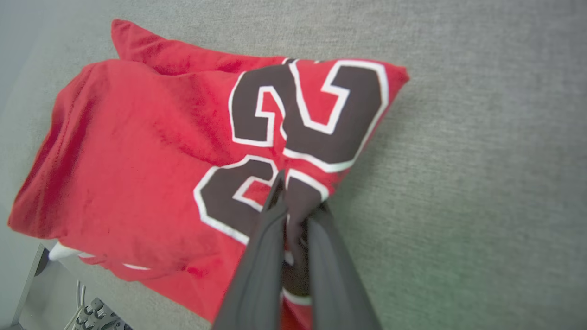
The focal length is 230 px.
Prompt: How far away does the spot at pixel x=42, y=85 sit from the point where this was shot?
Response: The camera is 29.4cm from the spot at pixel x=42, y=85.

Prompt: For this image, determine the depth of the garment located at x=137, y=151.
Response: Around 12.6cm.

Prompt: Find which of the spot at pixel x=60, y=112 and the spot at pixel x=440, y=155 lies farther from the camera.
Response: The spot at pixel x=60, y=112 is further away.

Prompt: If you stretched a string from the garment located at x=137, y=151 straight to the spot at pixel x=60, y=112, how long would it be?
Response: The distance is about 8.7cm.

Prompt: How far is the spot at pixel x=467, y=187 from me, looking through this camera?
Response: It's about 9.6cm away.

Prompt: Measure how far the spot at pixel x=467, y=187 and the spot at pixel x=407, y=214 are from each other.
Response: Around 2.7cm.

